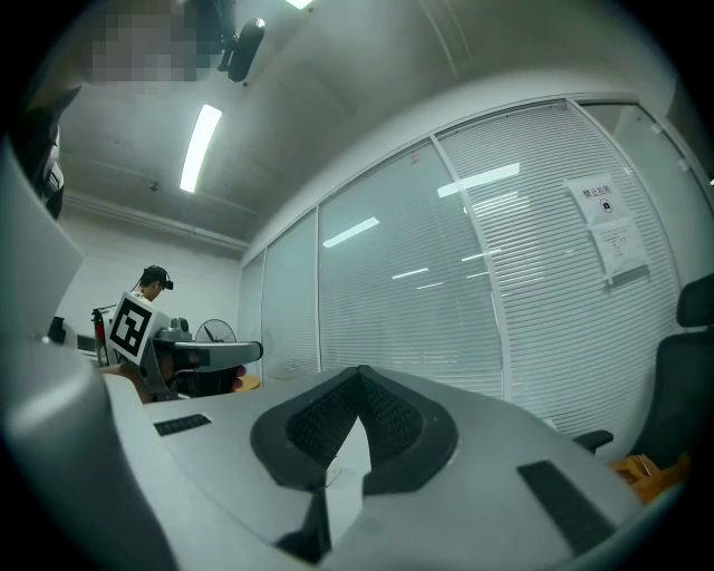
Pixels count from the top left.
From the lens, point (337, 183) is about 130.6 cm away.
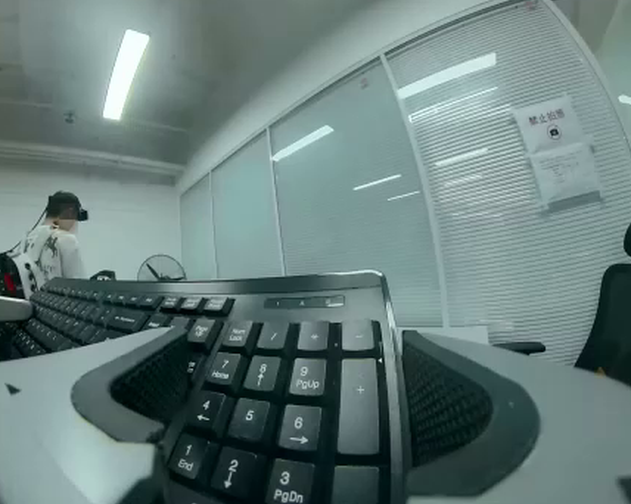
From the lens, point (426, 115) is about 100.0 cm away.
